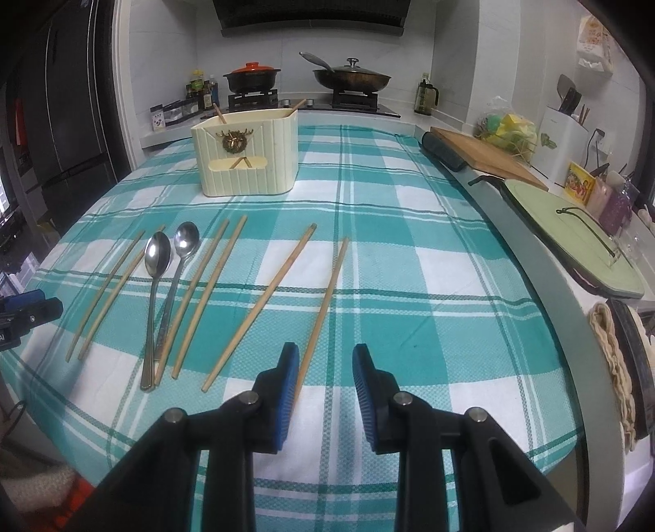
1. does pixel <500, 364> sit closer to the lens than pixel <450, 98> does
Yep
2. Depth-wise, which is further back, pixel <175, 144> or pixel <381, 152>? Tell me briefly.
That would be pixel <175, 144>.
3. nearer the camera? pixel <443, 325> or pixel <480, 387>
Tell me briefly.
Going with pixel <480, 387>.
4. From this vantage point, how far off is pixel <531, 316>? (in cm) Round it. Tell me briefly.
Roughly 22 cm from the viewpoint.
